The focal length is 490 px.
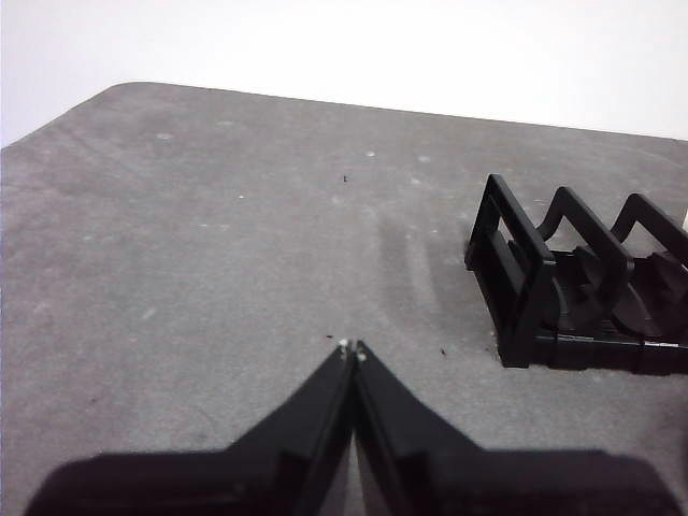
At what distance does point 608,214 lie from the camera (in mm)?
514

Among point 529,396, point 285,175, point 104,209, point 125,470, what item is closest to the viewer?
point 125,470

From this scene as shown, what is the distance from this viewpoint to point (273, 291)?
342mm

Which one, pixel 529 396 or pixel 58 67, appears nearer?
pixel 529 396

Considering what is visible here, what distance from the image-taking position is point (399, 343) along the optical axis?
31.3 centimetres

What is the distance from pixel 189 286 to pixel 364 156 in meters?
0.306

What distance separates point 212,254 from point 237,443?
30.6 centimetres

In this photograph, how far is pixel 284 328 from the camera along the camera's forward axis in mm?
312

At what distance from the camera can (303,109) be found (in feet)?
2.331

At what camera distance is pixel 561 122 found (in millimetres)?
775

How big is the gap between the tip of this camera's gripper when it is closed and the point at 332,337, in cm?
18.0

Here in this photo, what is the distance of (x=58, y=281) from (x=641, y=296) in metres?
0.412

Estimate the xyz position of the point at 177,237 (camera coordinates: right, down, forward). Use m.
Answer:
(-0.138, -0.017, 0.388)

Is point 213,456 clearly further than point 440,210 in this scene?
No

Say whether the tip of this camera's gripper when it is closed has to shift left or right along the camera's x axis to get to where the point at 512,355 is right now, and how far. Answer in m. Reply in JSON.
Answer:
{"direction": "right", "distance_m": 0.100}

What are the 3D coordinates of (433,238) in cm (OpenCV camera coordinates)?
(7.2, -1.8, 43.2)

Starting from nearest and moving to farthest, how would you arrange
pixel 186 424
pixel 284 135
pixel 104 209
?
pixel 186 424 → pixel 104 209 → pixel 284 135

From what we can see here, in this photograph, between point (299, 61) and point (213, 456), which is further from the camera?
point (299, 61)

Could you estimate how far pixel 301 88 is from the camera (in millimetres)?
750

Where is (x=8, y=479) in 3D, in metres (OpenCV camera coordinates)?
(-0.150, 0.096, 0.211)

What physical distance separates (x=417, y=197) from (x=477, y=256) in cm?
13.1

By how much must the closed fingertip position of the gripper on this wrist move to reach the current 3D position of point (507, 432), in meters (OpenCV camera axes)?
(0.084, 0.067, 0.131)

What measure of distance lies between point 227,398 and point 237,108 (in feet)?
1.697

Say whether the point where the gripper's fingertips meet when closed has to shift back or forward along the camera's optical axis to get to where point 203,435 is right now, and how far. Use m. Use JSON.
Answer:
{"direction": "forward", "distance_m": 0.108}

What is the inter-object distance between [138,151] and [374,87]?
0.378 metres

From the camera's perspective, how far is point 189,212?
16.66 inches

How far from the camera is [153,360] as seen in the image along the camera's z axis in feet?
0.910
